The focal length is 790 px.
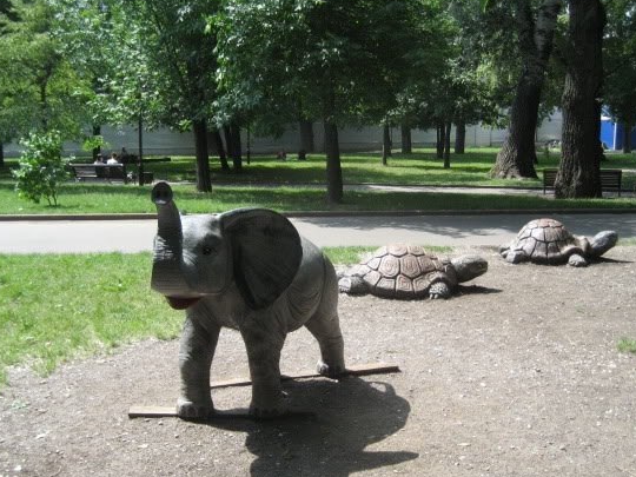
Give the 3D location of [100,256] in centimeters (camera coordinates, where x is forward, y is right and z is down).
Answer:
(1220, -336, 27)

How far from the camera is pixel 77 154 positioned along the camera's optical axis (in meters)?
55.9

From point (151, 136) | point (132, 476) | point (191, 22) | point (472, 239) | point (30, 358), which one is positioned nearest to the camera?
point (132, 476)

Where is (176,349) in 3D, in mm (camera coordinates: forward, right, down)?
(7595, -1367, 1066)

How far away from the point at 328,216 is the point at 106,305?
396 inches

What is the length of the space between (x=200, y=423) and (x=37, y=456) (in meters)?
1.11

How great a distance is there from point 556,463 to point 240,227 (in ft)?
8.20

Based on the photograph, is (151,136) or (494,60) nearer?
(494,60)

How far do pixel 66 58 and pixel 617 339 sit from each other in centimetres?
2651

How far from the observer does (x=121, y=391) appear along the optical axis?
6.36 meters

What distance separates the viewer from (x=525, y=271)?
11406mm

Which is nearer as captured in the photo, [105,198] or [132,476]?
[132,476]

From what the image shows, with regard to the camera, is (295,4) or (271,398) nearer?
(271,398)

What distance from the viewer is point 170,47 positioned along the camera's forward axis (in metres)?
22.3

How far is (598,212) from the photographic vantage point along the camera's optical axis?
1952cm

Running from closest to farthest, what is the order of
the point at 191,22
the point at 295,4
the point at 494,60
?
the point at 295,4
the point at 191,22
the point at 494,60

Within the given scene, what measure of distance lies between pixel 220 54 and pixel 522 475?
1565 centimetres

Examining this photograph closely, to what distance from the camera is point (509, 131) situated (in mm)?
30828

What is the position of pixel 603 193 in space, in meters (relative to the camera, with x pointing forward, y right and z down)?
(24.14, 8.68, -1.36)

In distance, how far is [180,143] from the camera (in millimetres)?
56358

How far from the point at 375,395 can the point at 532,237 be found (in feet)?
20.8

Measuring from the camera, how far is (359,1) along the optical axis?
18.9m

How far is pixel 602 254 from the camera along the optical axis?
1225 cm
